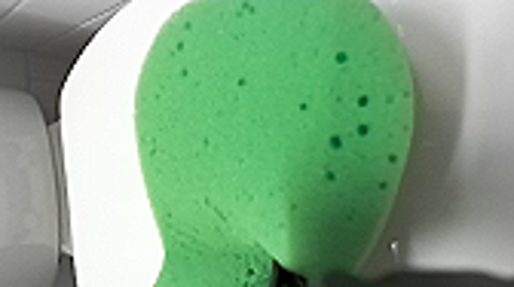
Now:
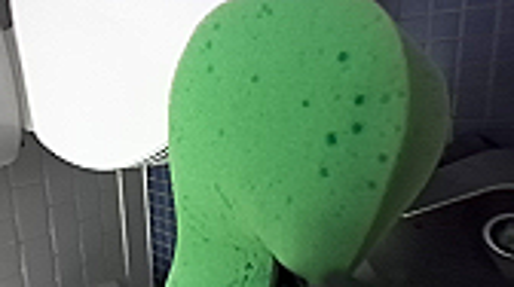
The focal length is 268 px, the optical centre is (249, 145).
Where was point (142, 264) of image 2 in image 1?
out of view
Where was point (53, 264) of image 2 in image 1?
out of view
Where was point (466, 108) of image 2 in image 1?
out of view
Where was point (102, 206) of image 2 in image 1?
out of view
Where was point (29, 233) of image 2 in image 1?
out of view
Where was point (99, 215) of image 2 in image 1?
out of view
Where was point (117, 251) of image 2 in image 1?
out of view
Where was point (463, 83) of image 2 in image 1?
out of view
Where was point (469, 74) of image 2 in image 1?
out of view
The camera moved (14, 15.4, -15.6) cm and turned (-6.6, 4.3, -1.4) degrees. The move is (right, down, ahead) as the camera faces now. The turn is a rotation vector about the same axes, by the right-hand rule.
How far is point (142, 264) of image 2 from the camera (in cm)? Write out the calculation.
Match in image 1: out of view, so can't triangulate
Depth by eye ≈ 103.9 cm
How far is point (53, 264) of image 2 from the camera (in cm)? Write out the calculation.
Match in image 1: out of view, so can't triangulate
Depth by eye ≈ 82.7 cm
